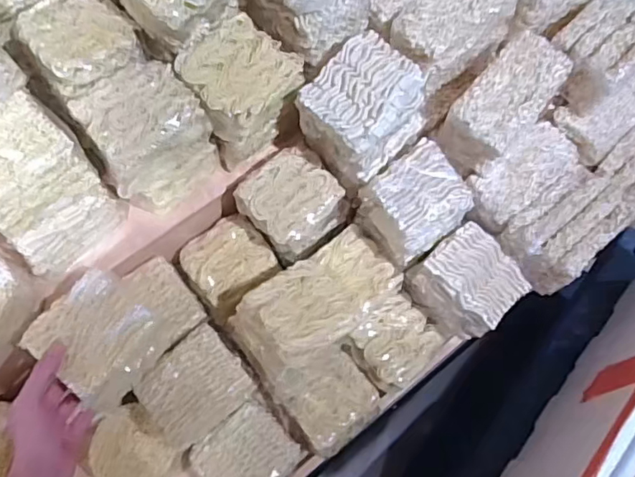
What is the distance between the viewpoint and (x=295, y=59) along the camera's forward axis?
26.36 inches

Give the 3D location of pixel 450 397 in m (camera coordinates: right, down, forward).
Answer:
(0.337, 0.401, 1.408)

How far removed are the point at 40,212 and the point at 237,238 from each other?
0.26 metres

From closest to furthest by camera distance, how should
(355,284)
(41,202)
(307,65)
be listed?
(41,202) → (307,65) → (355,284)

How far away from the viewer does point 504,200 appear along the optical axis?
0.78m

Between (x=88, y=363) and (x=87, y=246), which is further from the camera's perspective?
(x=87, y=246)

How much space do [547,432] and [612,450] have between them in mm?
214

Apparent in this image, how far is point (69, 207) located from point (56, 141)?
95mm

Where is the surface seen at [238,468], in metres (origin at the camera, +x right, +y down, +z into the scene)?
(-0.106, 0.310, 0.753)

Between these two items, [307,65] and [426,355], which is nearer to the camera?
[307,65]

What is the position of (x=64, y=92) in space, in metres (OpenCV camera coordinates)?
(-0.287, -0.166, 0.637)

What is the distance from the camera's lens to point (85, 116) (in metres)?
0.62

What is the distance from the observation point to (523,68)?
2.363 ft

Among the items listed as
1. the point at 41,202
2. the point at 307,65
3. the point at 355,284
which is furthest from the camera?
the point at 355,284

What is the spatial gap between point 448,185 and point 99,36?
45.5 cm

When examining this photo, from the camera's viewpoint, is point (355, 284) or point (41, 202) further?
point (355, 284)

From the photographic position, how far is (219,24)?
2.255 ft

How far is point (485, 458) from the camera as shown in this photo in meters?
0.88

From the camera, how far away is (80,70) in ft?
2.10

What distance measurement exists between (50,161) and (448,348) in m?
0.61

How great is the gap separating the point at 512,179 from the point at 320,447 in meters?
0.46

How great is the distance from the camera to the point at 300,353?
66.1 cm

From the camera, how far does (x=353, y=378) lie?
79.0 centimetres
